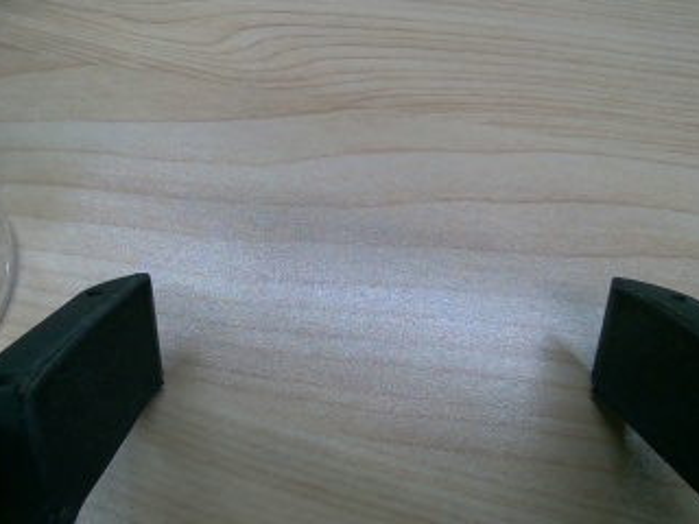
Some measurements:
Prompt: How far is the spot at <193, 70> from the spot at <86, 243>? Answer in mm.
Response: 60 millimetres.

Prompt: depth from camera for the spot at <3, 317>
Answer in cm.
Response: 10.1 centimetres.

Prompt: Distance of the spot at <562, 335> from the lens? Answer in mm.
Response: 103 millimetres.

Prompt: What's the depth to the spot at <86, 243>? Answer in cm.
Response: 11.0 centimetres.

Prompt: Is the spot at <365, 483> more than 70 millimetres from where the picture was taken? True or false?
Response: True.

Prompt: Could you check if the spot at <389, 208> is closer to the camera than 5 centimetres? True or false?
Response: False.

